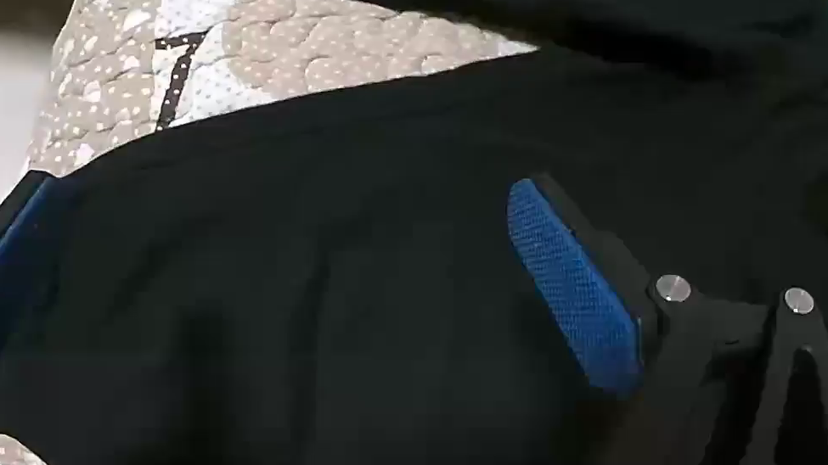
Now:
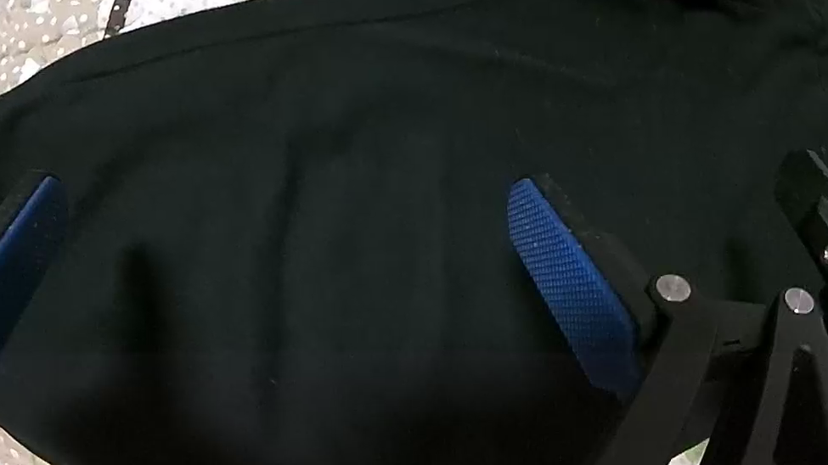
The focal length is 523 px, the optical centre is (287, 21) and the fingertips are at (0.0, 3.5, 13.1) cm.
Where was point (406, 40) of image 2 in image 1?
[428, 131]
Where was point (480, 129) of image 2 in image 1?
[492, 208]
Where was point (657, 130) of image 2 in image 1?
[656, 198]
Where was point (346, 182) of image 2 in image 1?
[370, 262]
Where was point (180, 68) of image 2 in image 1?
[222, 161]
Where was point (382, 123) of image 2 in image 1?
[405, 207]
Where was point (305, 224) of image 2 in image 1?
[333, 300]
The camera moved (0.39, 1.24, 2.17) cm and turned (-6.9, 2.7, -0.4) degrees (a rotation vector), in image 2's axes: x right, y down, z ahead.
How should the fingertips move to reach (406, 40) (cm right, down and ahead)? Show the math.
Same point in image 1: (428, 131)
Lens distortion: too large to triangulate
Depth by eye ≈ 16.9 cm
Right of the camera = (x - centre x) · depth / focal length = (406 - 287) · 16.9 / 523 = 3.8 cm
Down from the camera = (y - centre y) · depth / focal length = (40 - 21) · 16.9 / 523 = 0.6 cm
Offset = (right, down, depth) - fingertips = (3.8, 0.6, 16.9) - (0.0, 3.5, 13.1) = (3.8, -2.9, 3.8) cm
Between the fingers? no
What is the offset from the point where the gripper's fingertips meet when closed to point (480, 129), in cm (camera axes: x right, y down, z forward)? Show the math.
Same point in image 1: (492, 208)
Lens distortion: too large to triangulate
Depth by eye ≈ 15.5 cm
Right of the camera ≈ 6.1 cm
Down from the camera ≈ 3.4 cm
Offset = (right, down, depth) - fingertips = (6.1, 3.4, 15.5) - (0.0, 3.5, 13.1) = (6.1, -0.1, 2.4) cm
Between the fingers? no
